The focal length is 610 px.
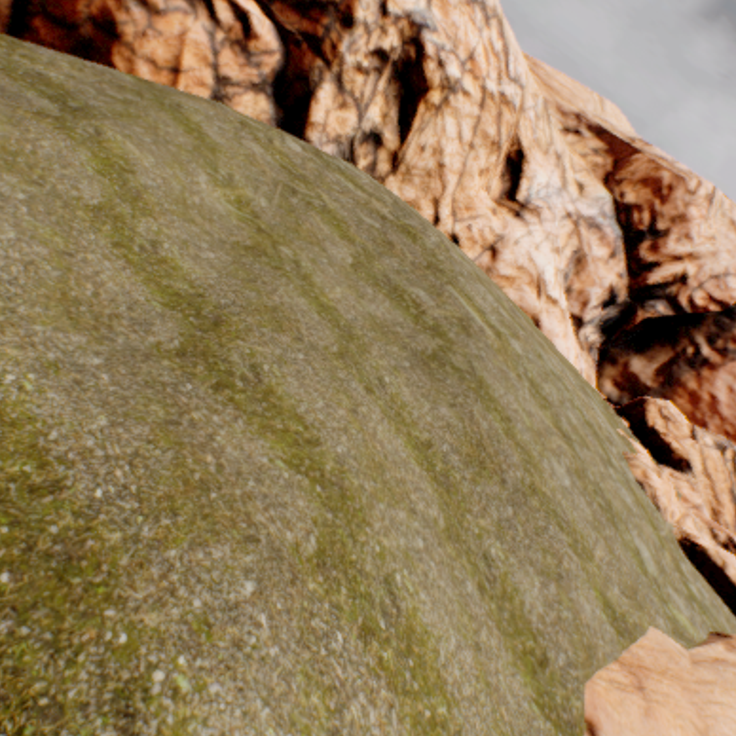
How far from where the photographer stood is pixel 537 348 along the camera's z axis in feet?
59.7

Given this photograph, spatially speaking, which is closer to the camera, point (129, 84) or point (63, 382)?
point (63, 382)

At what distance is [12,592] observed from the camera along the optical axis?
4095 mm

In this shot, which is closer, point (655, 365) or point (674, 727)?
point (674, 727)

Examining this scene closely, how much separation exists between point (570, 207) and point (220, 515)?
3190cm

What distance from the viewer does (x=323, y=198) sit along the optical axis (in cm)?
1633

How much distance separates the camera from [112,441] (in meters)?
5.57

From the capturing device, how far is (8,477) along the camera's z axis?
475cm

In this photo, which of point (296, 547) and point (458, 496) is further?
point (458, 496)

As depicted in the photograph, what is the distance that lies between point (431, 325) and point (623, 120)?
41887mm

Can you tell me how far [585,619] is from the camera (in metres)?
9.56

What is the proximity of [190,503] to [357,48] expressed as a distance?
19474 millimetres

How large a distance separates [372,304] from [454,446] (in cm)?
395

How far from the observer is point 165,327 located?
7762mm

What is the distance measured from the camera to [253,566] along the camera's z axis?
5.17m

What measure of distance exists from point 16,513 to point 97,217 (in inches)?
219

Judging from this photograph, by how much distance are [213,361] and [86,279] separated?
186 cm

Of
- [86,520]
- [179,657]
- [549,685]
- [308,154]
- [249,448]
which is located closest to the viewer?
[179,657]

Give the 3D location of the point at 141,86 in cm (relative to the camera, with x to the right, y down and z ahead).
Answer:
(-570, -715, 1514)

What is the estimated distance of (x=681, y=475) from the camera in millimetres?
24521

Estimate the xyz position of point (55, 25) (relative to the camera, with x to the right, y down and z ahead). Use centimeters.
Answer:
(-933, -1031, 1798)

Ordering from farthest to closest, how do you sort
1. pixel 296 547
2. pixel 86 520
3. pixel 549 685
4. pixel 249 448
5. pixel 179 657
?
pixel 549 685 → pixel 249 448 → pixel 296 547 → pixel 86 520 → pixel 179 657

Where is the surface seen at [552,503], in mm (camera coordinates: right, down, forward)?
(3424, 2465, 11230)
